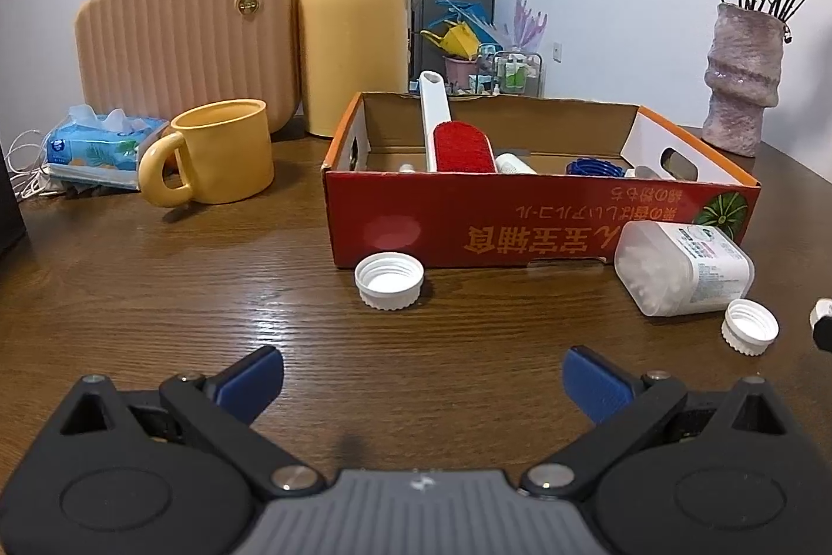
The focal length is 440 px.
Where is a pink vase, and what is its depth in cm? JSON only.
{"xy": [744, 60], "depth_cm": 49.5}
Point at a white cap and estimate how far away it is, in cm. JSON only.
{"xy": [748, 328], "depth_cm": 21.8}
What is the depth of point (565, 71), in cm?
175.0
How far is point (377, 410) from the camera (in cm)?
19.7
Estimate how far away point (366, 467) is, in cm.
17.0
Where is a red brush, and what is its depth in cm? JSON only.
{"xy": [463, 150], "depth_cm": 35.4}
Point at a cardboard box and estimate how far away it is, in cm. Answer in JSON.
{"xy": [448, 219], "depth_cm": 27.2}
